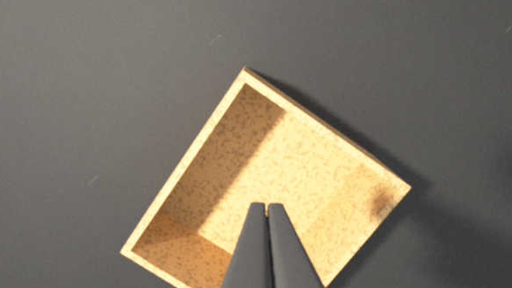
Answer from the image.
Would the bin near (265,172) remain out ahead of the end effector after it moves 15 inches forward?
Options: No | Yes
No
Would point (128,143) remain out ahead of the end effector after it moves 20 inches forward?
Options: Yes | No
No
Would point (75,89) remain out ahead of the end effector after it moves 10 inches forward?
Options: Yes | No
No
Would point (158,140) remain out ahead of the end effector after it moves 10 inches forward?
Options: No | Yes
No
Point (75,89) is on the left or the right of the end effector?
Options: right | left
left
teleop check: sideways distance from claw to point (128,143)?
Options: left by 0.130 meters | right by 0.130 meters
left by 0.130 meters
